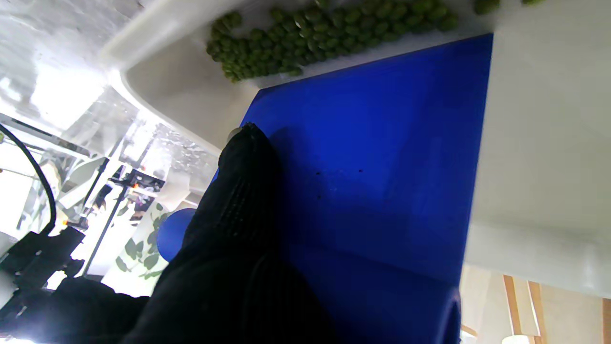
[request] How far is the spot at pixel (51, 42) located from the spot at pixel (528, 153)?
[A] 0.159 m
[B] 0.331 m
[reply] B
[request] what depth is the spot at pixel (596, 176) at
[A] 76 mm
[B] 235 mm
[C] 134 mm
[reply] C
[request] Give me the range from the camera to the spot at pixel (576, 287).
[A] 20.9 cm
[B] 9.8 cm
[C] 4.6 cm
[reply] A
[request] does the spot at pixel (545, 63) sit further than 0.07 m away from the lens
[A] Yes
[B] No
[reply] A
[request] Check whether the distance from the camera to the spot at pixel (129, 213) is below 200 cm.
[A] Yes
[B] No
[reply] A
